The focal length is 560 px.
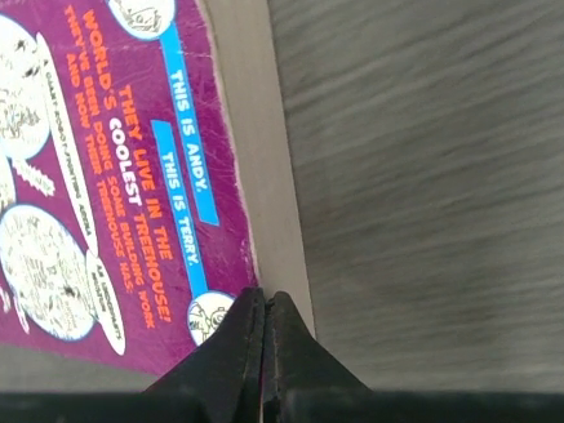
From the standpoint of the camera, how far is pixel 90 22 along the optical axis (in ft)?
0.502

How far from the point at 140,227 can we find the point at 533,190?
0.353ft

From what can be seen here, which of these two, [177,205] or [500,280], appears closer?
[500,280]

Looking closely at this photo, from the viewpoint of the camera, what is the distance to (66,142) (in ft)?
0.558

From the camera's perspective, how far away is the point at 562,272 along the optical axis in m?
0.128

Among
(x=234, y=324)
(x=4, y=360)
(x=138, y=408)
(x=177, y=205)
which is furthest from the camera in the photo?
(x=4, y=360)

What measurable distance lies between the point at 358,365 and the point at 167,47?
104 mm

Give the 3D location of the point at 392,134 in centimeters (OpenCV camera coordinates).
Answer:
(2.8, -1.9, 14.0)

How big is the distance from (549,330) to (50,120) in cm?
15.1

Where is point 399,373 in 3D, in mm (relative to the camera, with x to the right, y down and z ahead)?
(33, 46, 157)

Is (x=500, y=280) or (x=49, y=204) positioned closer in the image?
(x=500, y=280)

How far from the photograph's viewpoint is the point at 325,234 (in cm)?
15.8

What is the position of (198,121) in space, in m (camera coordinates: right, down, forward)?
(-0.022, -0.024, 0.148)

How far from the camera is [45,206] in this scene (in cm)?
18.4

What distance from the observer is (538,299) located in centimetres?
13.2

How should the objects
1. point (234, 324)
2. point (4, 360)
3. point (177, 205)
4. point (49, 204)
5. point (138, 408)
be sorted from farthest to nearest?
1. point (4, 360)
2. point (49, 204)
3. point (177, 205)
4. point (234, 324)
5. point (138, 408)

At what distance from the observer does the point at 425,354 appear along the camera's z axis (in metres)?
0.151

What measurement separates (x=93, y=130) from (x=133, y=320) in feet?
0.203

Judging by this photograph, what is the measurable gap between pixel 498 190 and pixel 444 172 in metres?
0.013

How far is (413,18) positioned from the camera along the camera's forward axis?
0.131m

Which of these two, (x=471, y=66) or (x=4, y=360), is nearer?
(x=471, y=66)

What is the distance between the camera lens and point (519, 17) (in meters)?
0.119
